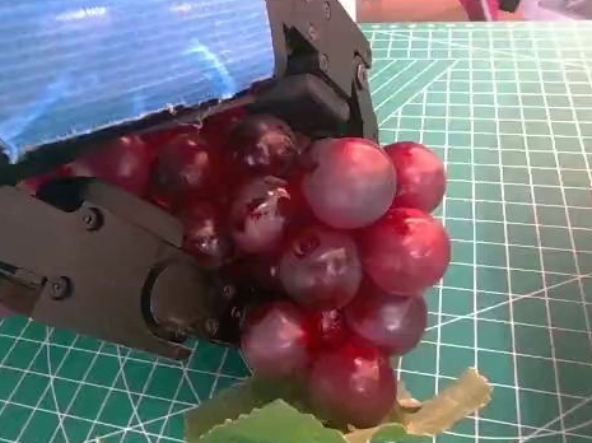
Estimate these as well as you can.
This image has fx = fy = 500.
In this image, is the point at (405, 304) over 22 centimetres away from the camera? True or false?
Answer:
False
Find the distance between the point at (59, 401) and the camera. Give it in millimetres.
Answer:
About 132 millimetres.
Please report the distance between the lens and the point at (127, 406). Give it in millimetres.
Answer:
The point at (127, 406) sits about 129 millimetres away.
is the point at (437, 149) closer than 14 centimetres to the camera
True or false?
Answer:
False
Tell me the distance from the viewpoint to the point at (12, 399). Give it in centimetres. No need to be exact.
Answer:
Depth: 13 centimetres.
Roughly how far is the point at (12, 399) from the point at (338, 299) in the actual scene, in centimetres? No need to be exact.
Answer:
Around 10 centimetres, point to point.
